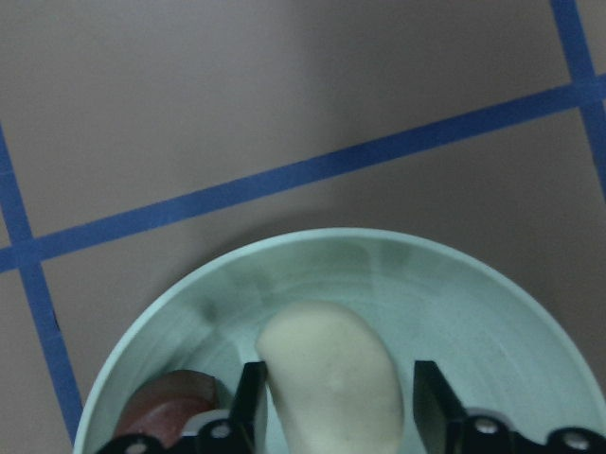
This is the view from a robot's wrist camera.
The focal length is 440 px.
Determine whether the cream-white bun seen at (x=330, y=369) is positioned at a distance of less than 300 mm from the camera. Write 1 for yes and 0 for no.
1
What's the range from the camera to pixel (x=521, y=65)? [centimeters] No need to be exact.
Depth: 18 cm.
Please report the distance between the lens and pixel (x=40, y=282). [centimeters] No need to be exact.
Around 19 cm.
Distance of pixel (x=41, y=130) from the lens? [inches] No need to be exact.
Somewhere near 7 in.
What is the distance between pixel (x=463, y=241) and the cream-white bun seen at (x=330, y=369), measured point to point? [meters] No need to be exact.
Close to 0.08 m.
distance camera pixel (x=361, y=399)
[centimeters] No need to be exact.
It's about 16 cm away.
